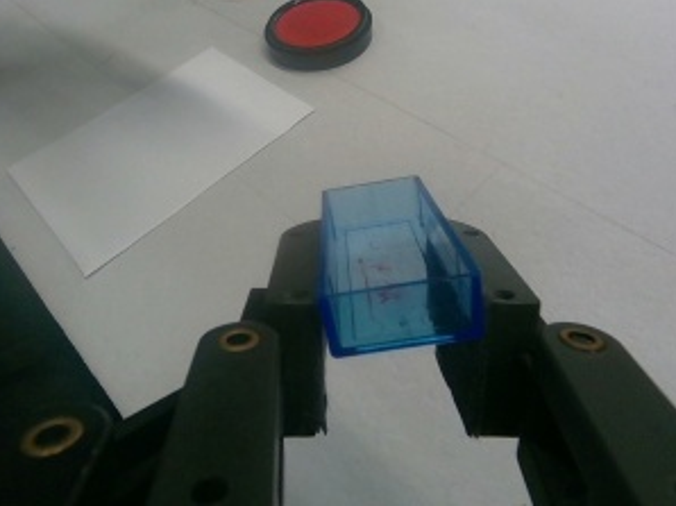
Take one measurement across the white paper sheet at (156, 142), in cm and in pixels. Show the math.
Real span ≈ 14.6 cm
Edge pixels: (48, 222), (253, 72)
Apparent span = √((253 - 48)² + (222 - 72)²) = 254 px
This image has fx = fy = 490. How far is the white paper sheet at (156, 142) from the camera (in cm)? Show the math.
Distance from the camera = focal length · real span / apparent span = 490 · 14.6 / 254 = 28.2 cm
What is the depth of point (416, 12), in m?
0.33
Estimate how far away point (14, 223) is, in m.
0.26
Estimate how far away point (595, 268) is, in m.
0.20
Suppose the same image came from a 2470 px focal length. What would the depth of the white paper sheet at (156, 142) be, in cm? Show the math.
Distance from the camera = focal length · real span / apparent span = 2470 · 14.6 / 254 = 142.0 cm
